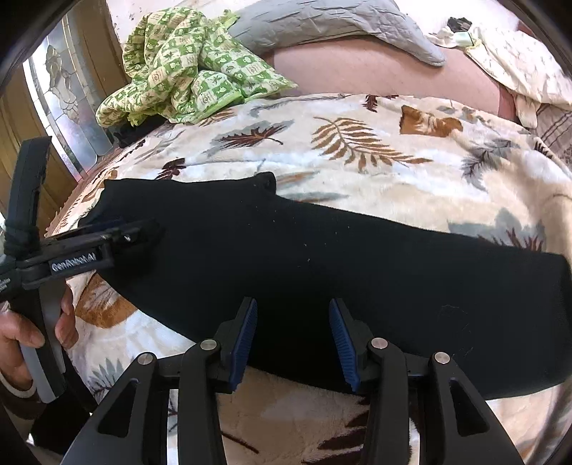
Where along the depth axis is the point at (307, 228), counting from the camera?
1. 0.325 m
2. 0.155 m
2
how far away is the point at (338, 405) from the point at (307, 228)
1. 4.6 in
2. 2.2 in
1
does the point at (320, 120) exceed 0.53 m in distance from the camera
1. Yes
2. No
2
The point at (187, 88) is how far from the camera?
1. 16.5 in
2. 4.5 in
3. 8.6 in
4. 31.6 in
1
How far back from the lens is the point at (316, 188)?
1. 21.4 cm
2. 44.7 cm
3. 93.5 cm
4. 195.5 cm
1
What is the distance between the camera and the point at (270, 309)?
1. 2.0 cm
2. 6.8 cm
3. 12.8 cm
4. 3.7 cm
3
